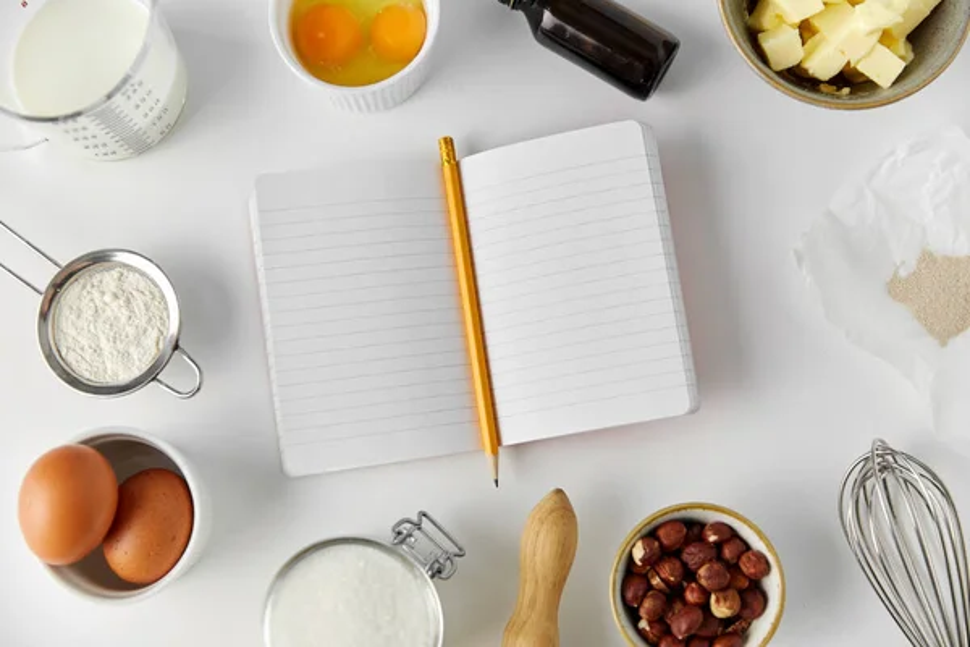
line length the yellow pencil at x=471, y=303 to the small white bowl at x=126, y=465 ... 19.4 cm
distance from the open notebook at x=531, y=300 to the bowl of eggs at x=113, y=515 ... 23.2 cm
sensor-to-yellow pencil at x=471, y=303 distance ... 83.6 cm
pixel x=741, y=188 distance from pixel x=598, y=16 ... 11.8 cm
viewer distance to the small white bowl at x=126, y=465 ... 83.7 cm
